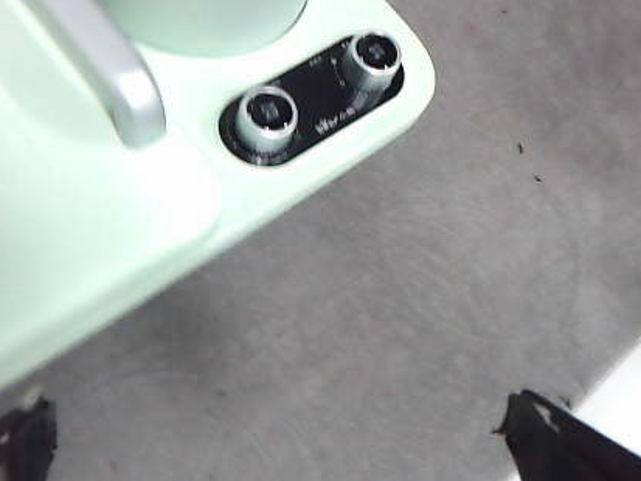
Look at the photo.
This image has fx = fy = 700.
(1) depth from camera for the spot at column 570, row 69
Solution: The depth is 575 millimeters.
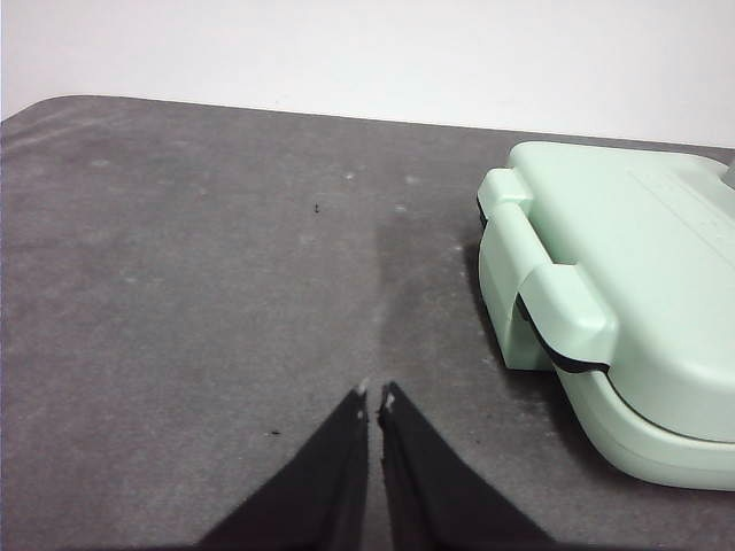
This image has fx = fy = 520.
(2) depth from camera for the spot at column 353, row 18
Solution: The depth is 633 millimeters.
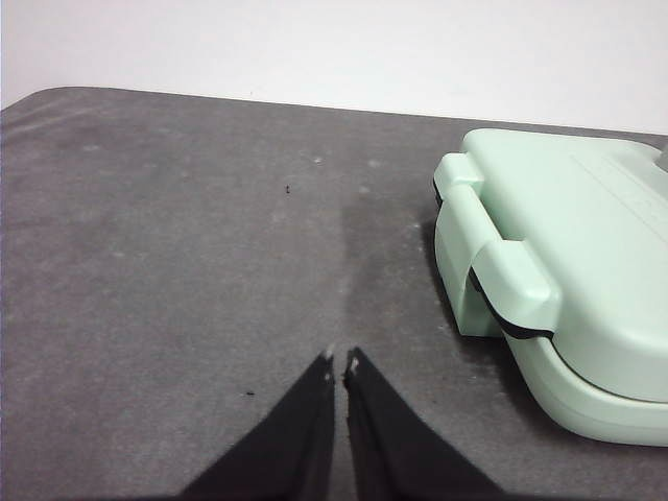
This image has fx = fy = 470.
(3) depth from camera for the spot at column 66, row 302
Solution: The depth is 302 millimeters.
